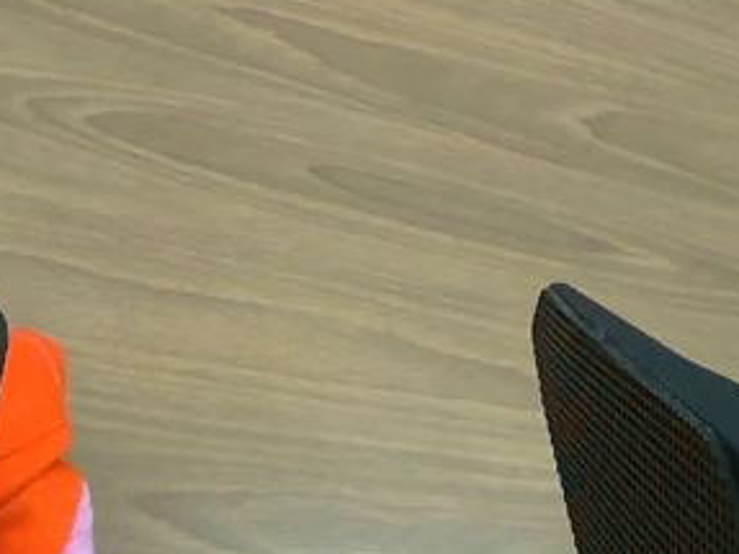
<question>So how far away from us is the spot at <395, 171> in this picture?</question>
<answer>441 millimetres</answer>
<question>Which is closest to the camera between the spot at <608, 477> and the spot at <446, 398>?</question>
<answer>the spot at <608, 477></answer>
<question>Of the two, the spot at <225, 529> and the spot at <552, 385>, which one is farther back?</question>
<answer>the spot at <225, 529></answer>
